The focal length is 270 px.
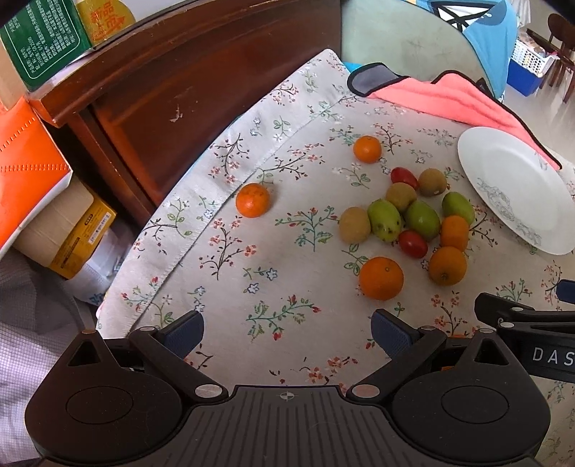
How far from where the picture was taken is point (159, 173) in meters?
0.233

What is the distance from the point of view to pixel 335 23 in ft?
1.111

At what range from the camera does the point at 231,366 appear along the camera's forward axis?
0.179 m

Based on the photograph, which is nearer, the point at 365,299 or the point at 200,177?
the point at 365,299

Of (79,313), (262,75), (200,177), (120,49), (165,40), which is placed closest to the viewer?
(120,49)

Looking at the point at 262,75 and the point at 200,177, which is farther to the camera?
the point at 262,75

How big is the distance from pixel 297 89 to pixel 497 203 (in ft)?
0.888

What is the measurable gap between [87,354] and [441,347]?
0.408ft

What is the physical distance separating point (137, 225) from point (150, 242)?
0.760 ft

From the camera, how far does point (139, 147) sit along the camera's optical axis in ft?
0.650

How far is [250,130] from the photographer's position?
273 millimetres

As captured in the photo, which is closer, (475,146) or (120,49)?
(120,49)

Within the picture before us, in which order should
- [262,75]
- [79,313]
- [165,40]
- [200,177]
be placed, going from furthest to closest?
[79,313] > [262,75] > [200,177] > [165,40]

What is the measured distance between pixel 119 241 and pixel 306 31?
16.89 inches

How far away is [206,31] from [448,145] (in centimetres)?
29.6

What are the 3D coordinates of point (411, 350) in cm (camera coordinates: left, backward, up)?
(-4.0, -7.7, -3.3)

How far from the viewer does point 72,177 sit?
0.778 feet

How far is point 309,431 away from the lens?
45 millimetres

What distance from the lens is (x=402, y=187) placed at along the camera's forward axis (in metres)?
0.216

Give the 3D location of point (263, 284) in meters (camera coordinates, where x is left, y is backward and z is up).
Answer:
(0.019, -0.209, -0.028)

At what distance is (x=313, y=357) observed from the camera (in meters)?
0.179

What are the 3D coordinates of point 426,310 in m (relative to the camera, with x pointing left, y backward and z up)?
(-0.107, -0.185, -0.048)

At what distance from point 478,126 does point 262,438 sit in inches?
16.99
